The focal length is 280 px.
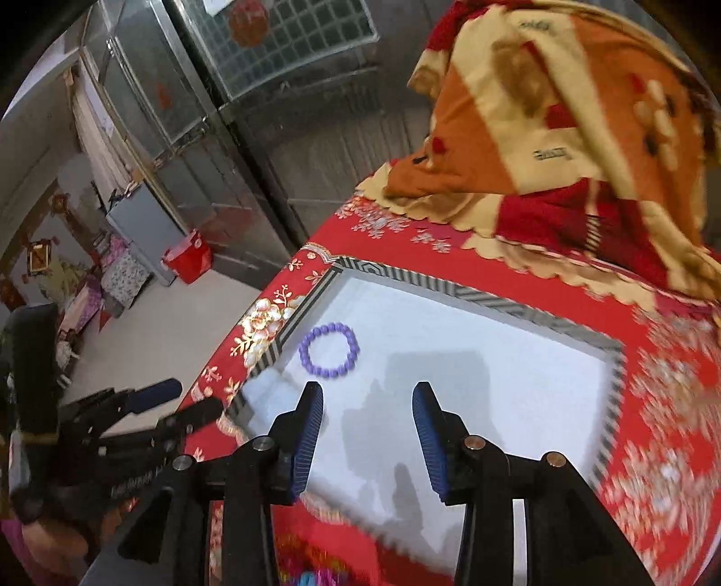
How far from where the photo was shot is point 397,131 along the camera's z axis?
574 millimetres

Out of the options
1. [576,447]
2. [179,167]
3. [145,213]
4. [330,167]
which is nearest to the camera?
[576,447]

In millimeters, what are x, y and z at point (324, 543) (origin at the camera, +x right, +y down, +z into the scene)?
(-35, 198, 186)

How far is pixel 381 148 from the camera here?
2.114 feet

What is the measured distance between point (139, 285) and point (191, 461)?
3.49 metres

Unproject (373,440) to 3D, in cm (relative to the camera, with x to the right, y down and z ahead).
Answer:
(0.9, 10.8, 23.2)

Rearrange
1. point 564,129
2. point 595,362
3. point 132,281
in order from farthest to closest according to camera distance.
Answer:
point 132,281 → point 564,129 → point 595,362

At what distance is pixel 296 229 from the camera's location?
1.22 metres

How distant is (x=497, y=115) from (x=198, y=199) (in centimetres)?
186.0

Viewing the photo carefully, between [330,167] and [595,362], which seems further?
[330,167]

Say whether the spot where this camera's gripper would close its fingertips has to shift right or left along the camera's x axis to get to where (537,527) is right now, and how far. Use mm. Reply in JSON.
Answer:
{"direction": "right", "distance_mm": 41}

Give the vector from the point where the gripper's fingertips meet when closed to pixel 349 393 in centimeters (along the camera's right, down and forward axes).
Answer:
(-1.5, 3.5, 13.6)

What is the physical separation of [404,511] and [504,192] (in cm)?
40.6

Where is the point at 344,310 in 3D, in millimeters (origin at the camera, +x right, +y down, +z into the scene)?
(-23, -11, 327)

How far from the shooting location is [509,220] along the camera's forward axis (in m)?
0.31

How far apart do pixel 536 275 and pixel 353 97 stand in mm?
614

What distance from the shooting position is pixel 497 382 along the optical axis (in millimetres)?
228

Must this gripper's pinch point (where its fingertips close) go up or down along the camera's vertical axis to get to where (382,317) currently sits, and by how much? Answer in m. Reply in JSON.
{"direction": "up", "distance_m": 0.039}

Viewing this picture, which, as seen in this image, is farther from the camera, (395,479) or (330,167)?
(330,167)

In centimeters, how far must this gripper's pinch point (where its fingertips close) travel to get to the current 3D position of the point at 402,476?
12.7

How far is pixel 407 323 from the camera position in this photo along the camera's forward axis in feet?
0.95

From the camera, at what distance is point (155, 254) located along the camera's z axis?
6.802ft

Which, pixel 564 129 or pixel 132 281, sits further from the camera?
pixel 132 281

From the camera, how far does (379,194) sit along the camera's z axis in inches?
17.74

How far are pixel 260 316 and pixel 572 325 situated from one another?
14.29 inches

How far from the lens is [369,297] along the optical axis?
32.6 cm

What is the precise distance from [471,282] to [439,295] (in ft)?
0.17
